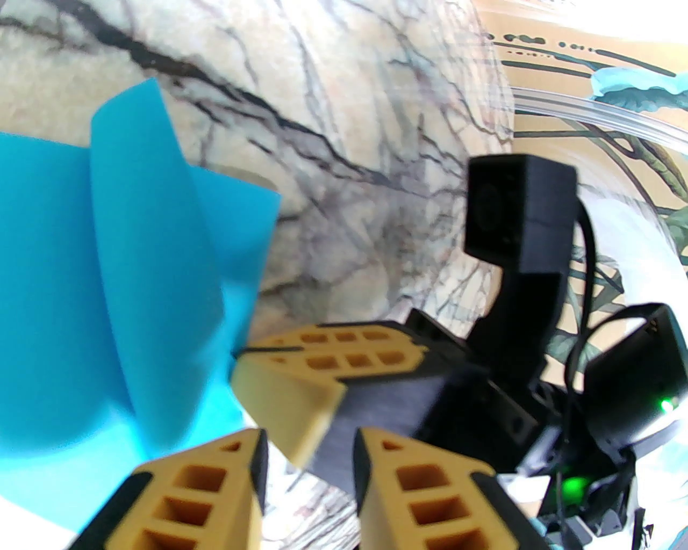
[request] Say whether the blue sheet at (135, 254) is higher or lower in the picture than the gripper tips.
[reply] higher
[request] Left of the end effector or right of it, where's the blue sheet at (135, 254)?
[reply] left
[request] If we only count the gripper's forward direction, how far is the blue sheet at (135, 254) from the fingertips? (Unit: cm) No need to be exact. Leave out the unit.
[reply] 1
